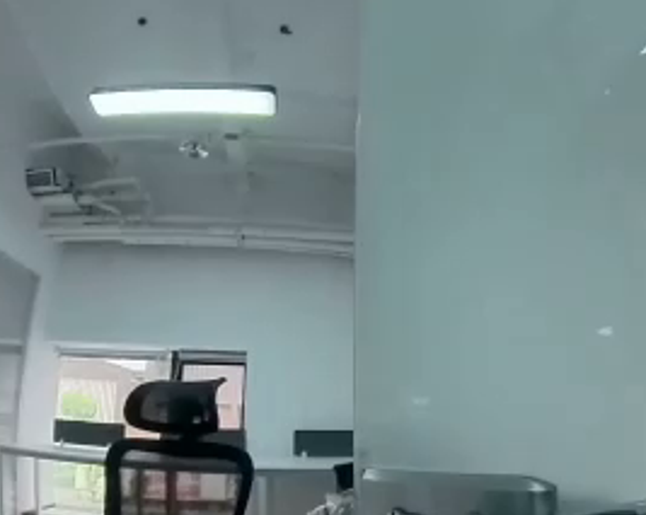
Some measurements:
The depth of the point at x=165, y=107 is two hundred thirty-five centimetres.
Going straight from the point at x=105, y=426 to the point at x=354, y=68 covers three hundred eighty-eight centimetres.
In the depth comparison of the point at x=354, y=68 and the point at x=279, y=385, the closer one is the point at x=354, y=68.
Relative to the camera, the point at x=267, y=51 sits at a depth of two hundred eighty-eight centimetres.
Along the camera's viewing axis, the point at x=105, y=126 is three hundred fifty-nine centimetres out.
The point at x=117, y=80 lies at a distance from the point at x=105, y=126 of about sixty-one centimetres.
